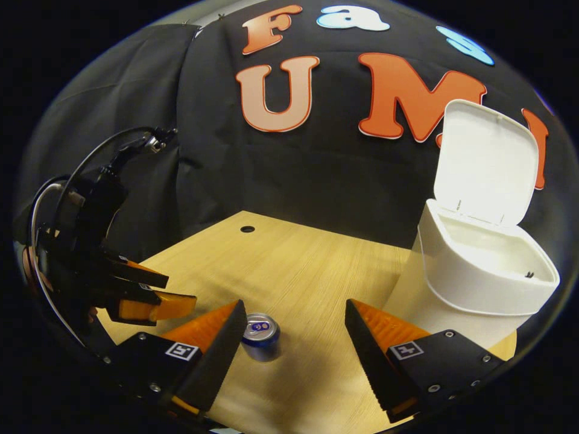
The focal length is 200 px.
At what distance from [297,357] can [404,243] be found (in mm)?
509

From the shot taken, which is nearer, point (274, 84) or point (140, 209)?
point (274, 84)

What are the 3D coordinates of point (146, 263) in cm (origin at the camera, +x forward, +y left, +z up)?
(46.2, 45.1, -16.1)

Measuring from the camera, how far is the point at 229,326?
101 millimetres

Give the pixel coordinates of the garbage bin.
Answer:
[473,283]

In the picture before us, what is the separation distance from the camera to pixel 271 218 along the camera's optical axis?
79.6 centimetres

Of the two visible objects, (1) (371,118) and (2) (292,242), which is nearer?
(1) (371,118)

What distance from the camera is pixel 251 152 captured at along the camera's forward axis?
663 mm

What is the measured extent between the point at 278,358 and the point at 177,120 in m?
0.848

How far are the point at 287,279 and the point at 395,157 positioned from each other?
17.97 inches

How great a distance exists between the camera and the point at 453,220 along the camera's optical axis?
0.707ft

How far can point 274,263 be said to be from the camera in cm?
51.0

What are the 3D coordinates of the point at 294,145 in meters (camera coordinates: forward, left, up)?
(0.568, -0.015, 0.256)

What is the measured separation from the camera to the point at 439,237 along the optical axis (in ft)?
0.444

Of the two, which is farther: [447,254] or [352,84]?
[352,84]

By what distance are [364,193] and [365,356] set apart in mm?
529

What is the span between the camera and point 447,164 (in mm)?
201

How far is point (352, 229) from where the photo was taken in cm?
63.4
